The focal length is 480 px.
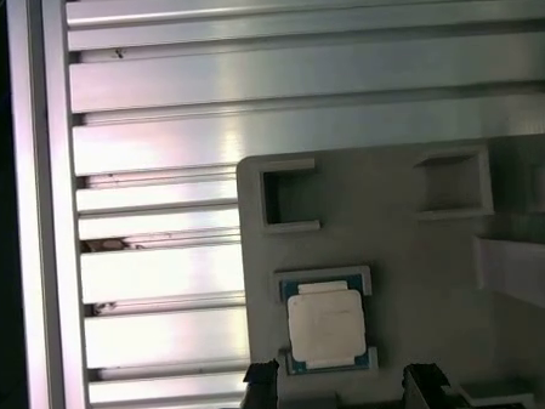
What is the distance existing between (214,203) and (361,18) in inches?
5.84

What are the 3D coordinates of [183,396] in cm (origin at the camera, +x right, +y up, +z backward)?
(-5.4, -11.8, -30.1)

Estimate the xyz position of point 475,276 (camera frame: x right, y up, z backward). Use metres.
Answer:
(0.123, -0.044, -0.282)

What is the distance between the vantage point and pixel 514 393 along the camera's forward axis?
261mm

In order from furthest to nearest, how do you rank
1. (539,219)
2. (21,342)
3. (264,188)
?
(21,342), (539,219), (264,188)

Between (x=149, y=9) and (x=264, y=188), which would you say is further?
(x=149, y=9)

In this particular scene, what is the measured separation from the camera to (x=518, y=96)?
288mm

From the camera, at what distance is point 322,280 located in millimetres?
278

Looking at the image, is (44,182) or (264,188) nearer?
(264,188)

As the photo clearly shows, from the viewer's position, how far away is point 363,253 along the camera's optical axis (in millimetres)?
287

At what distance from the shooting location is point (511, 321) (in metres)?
0.280

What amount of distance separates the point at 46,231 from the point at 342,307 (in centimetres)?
18.8

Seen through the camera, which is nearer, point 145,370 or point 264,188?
point 264,188

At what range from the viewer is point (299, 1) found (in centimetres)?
30.1

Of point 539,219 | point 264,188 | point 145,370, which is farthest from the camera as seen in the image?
point 145,370

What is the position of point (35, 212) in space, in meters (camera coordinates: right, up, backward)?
(-0.145, -0.005, -0.308)

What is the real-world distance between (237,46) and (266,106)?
0.042 metres

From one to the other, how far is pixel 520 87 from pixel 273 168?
16.9cm

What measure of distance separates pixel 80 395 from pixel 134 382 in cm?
3.3

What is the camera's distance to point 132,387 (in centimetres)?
30.3

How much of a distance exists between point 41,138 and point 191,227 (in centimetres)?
11.0

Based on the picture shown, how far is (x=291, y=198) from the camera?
11.47 inches

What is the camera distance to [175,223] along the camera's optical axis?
0.995 ft
